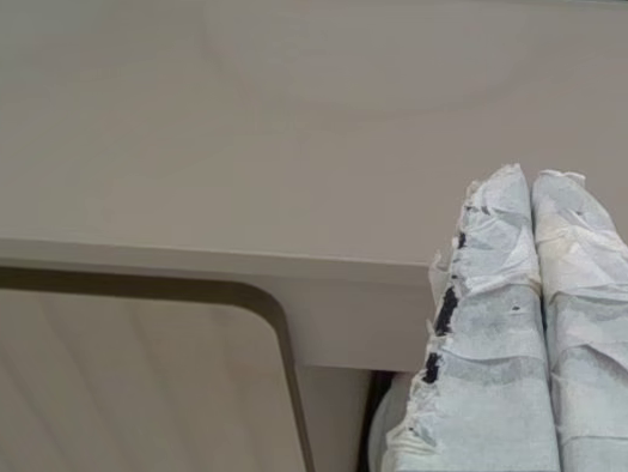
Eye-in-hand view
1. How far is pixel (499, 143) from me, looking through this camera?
around 0.421 meters
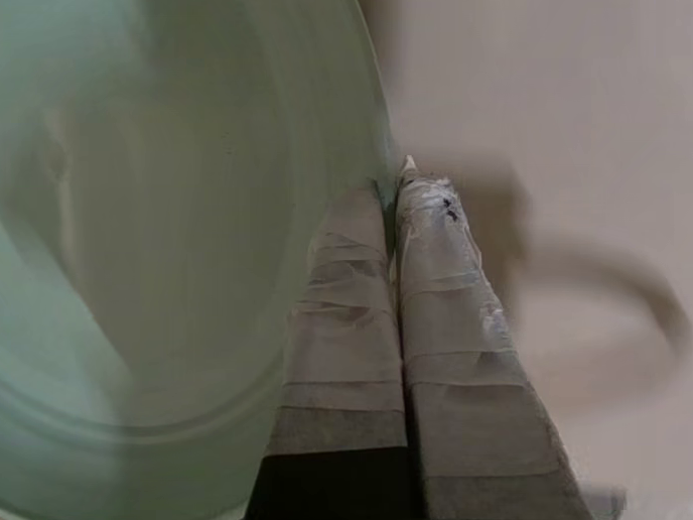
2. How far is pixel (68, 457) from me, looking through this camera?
around 0.194 meters
